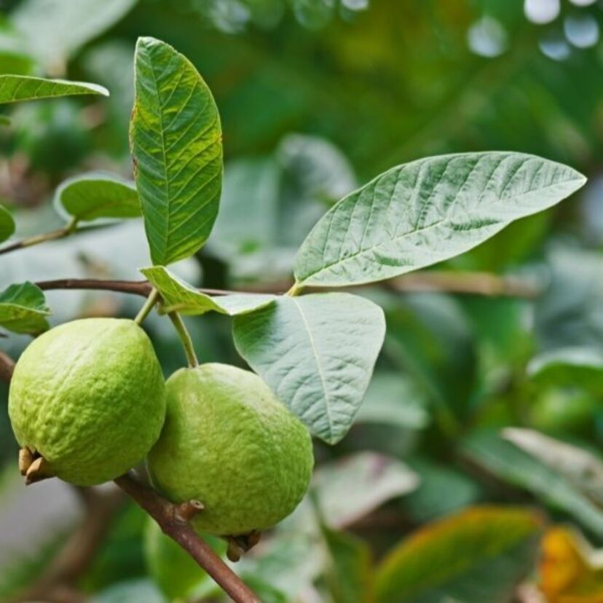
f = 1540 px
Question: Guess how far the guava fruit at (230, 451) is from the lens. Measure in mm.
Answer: 555

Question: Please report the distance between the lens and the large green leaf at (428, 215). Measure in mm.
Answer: 563

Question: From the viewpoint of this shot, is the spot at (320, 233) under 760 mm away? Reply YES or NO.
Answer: YES

